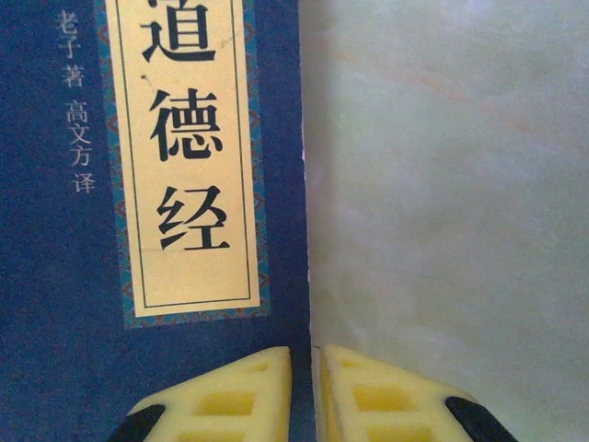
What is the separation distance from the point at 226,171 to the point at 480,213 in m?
0.059

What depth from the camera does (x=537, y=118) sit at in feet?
0.250

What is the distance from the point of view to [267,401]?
0.064 meters

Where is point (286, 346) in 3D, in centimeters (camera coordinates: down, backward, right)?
(3.2, -9.2, -0.3)

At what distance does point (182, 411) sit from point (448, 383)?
0.063 meters

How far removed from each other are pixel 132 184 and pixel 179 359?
44mm

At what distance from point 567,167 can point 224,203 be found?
7.5cm

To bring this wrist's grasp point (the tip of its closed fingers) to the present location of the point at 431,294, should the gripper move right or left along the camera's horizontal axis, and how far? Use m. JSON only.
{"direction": "right", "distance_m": 0.031}

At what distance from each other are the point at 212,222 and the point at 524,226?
71mm

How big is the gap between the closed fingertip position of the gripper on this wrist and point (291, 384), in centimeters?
0.7

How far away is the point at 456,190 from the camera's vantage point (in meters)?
0.083

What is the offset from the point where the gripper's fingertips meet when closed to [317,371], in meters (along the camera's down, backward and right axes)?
(0.002, 0.001, 0.003)

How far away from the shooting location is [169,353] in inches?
3.44

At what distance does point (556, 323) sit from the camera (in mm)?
78

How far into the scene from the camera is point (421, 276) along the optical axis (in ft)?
0.288

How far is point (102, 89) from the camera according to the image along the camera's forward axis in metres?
0.079

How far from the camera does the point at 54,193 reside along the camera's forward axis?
0.269 feet

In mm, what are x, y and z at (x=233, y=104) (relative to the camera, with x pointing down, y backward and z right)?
(-27, -81, -14)

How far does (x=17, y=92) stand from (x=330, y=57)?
73 millimetres

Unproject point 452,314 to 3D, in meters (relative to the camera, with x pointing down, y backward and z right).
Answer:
(0.022, -0.086, 0.037)

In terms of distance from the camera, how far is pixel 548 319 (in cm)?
7.9
